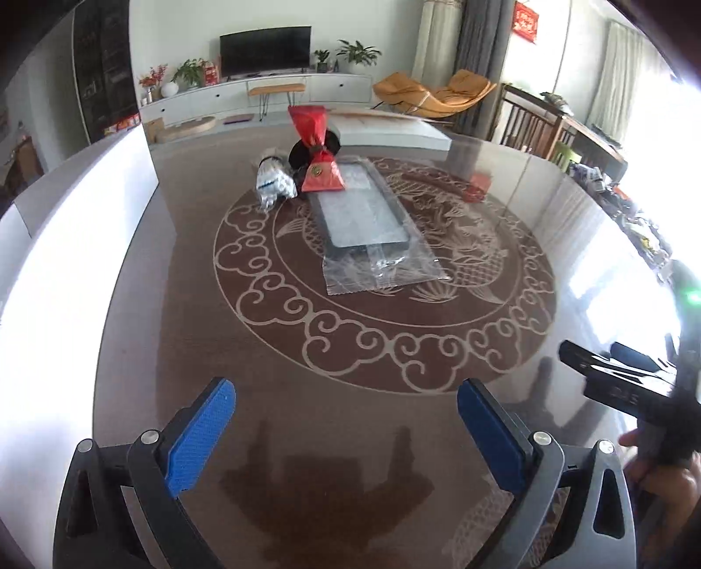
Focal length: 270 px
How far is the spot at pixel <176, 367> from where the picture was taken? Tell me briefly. Maybe 16 cm.
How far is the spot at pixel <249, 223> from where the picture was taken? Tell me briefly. Maybe 25 cm.
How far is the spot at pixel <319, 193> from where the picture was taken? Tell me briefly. Maybe 26 cm.
